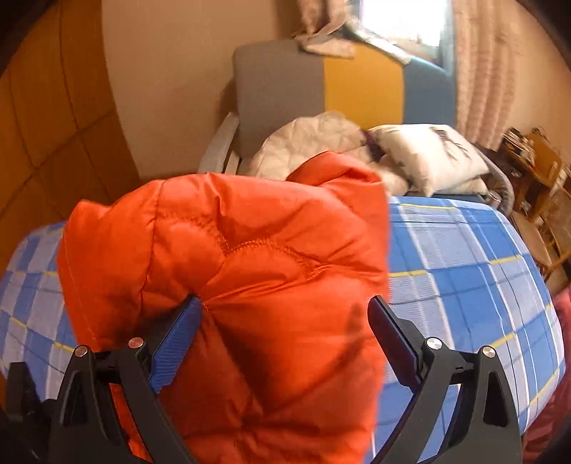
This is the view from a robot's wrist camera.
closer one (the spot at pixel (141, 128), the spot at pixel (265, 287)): The spot at pixel (265, 287).
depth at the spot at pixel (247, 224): 0.109 m.
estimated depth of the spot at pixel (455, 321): 0.234 m.
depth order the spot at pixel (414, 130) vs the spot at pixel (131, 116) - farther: The spot at pixel (131, 116).
